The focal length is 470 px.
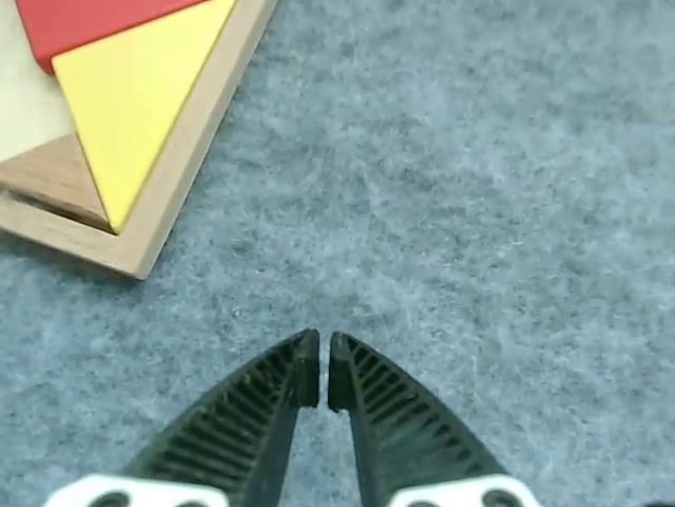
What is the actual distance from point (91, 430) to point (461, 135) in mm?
146

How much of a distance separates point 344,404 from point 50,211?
4.30 inches

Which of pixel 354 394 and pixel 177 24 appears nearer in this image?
pixel 354 394

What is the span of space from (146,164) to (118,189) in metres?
0.011

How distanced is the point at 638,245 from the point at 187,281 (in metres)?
0.142

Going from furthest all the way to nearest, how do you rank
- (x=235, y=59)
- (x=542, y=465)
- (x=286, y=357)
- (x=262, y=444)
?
(x=235, y=59)
(x=542, y=465)
(x=286, y=357)
(x=262, y=444)

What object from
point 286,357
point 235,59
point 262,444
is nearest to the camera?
point 262,444

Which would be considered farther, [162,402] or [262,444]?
[162,402]

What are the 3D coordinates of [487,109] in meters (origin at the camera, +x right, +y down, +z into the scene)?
(0.048, -0.050, 0.164)

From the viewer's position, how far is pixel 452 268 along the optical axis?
150mm

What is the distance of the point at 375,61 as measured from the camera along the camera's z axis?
6.70 inches

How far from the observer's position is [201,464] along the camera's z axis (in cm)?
8.1

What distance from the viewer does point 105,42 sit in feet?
0.528

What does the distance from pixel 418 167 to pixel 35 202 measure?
12.1 centimetres

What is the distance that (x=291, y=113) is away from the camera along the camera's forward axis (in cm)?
16.4

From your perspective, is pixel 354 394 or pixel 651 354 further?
pixel 651 354

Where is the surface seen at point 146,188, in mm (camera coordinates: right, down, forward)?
(-63, -20, 148)

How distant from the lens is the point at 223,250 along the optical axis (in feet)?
0.498

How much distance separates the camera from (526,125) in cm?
16.2

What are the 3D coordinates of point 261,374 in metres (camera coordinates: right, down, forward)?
(-0.020, 0.027, 0.106)

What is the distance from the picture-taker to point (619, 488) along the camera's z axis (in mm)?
133

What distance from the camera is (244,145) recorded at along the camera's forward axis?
0.530 feet

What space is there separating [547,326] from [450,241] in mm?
39
